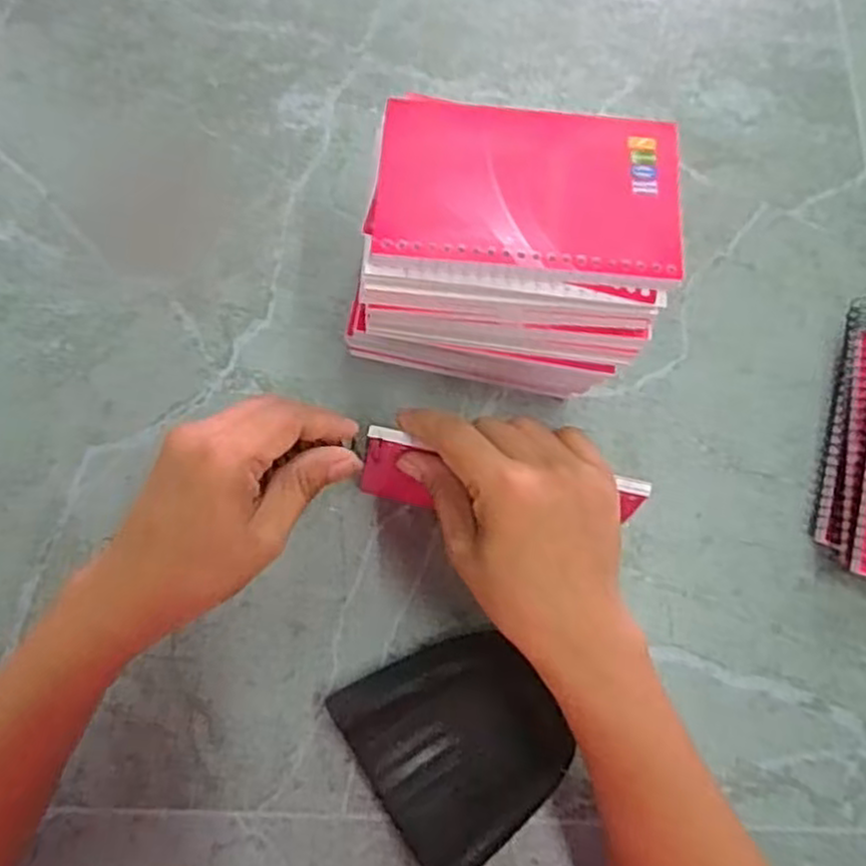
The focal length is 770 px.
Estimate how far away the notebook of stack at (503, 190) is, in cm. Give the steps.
Edges: (375, 179), (681, 211)
Real size ≈ 13.5 cm
Size in the image = √((681 − 375)² + (211 − 179)²) = 308 px
Distance from the camera = focal length × real size / size in the image = 770 × 13.5 / 308 = 33.8 cm
